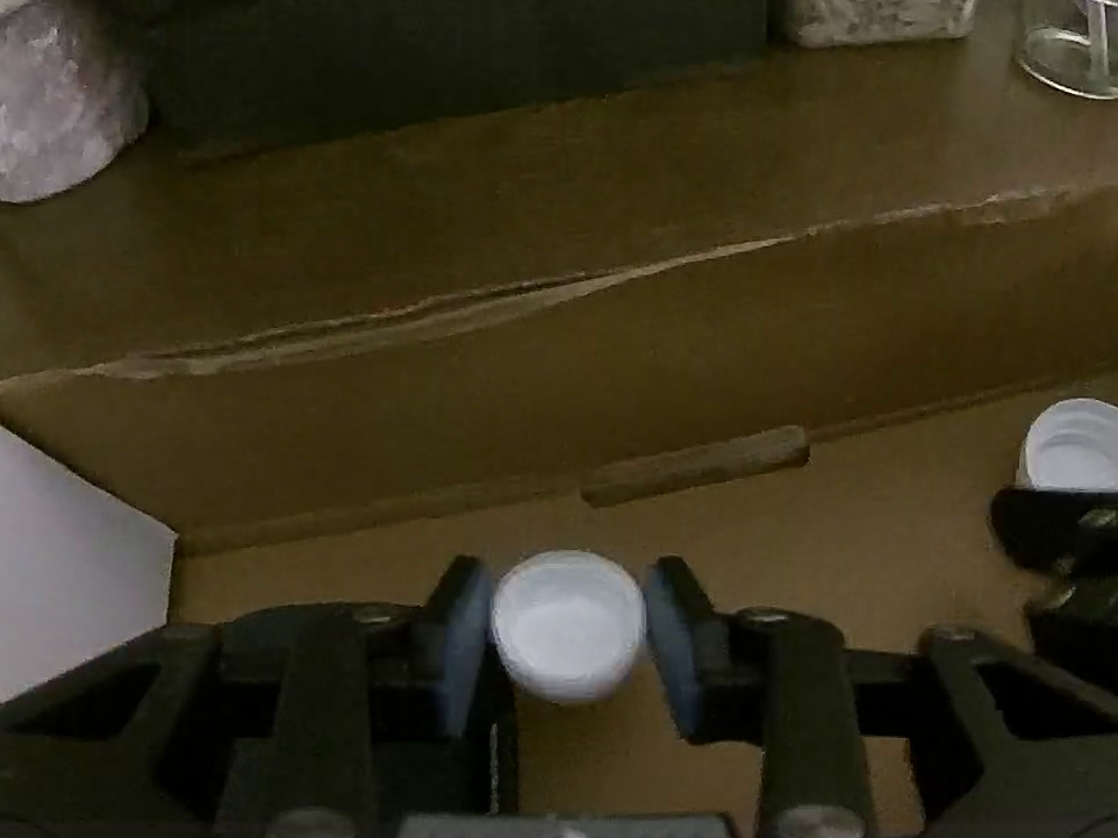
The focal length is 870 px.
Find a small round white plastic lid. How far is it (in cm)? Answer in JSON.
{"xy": [565, 610], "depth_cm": 13.0}
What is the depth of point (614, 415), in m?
0.199
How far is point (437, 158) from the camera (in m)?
0.329
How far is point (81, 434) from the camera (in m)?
0.176
